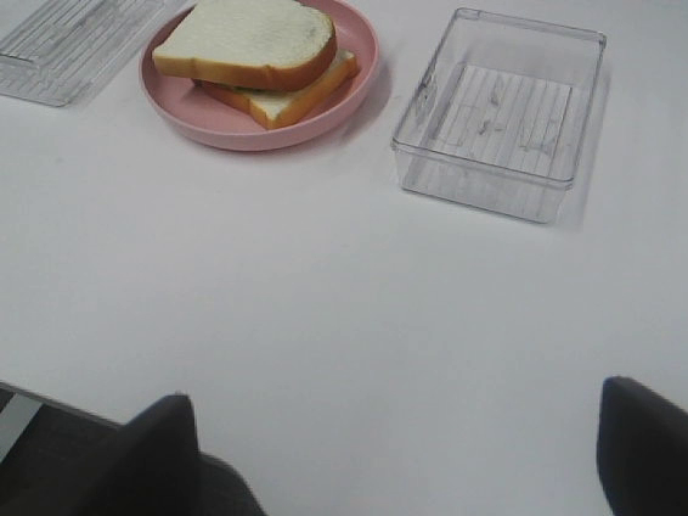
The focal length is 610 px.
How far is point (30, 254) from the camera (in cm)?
43.8
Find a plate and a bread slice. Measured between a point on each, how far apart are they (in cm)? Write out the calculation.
Plate: at (209, 122), depth ≈ 51.4 cm
Bread slice: at (276, 45), depth ≈ 49.2 cm
Gap in the image plane ≈ 8.3 cm
Depth gap = 51.4 − 49.2 = 2.2 cm
Straight-line distance = √(gap in the image plane² + depth gap²) = √(8.3² + 2.2²) = 8.6 cm
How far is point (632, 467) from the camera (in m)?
0.106
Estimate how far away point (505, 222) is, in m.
0.455
